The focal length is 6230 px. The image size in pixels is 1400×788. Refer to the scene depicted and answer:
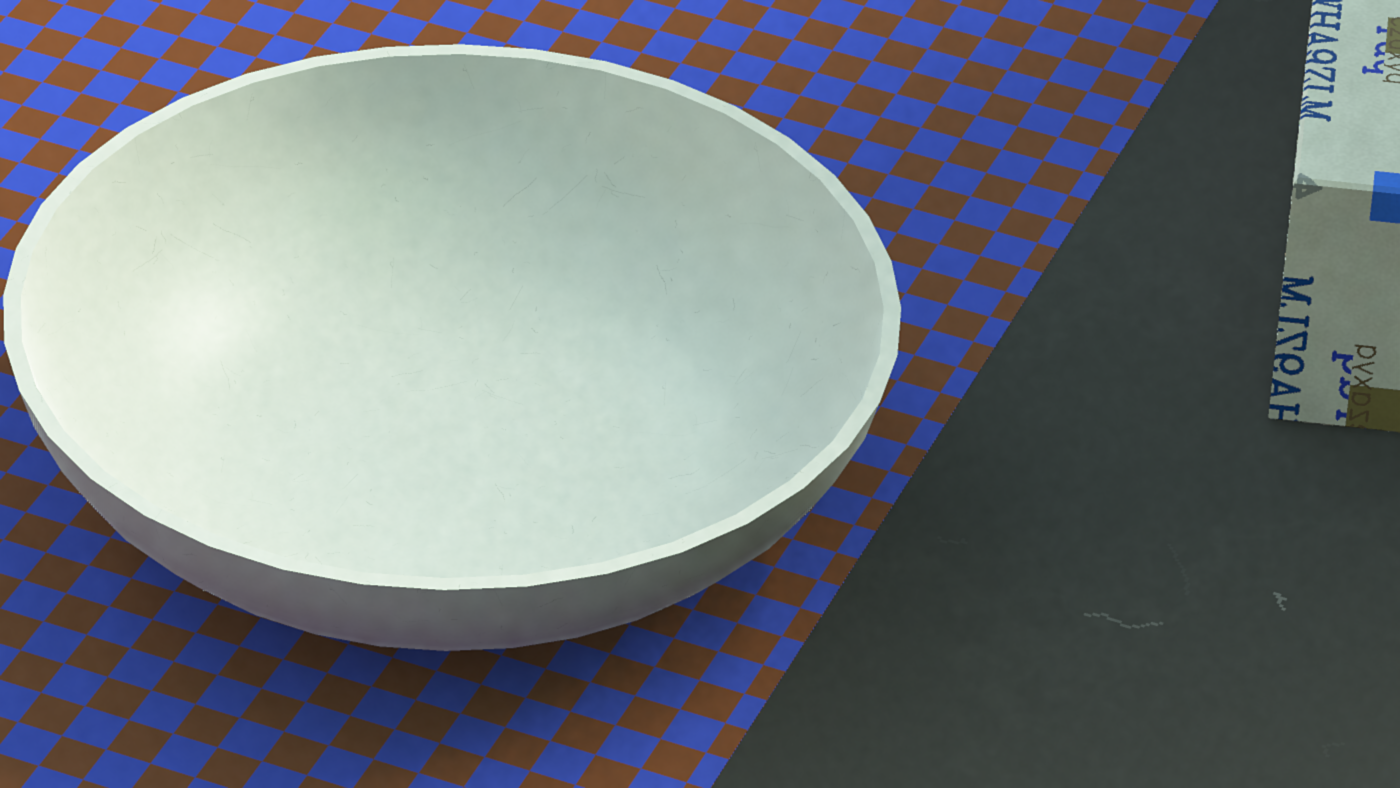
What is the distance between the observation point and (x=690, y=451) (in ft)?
3.626

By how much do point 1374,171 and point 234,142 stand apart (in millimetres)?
206

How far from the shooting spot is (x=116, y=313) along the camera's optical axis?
1106 mm

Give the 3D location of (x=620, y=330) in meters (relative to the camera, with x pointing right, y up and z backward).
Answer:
(-0.014, 0.012, -1.128)

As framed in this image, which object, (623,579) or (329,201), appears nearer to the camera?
(623,579)

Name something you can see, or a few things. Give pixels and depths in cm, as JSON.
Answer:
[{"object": "bowl", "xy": [451, 341], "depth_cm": 112.9}]

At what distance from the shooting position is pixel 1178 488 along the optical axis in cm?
110.9

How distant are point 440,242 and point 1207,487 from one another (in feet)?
0.485

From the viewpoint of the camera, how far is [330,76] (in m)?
1.133

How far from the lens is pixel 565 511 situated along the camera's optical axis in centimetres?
109.2

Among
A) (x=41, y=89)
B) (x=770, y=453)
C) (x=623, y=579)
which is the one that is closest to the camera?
(x=623, y=579)

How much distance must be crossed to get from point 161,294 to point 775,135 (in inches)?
4.48

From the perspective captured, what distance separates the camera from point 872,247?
3.585 feet

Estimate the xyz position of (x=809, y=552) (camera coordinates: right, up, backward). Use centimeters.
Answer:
(1.9, -2.8, -109.1)

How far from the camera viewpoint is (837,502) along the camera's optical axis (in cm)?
110.3

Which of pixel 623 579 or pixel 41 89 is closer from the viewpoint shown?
pixel 623 579

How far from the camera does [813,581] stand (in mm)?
1085

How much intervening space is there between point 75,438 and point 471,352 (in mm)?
87
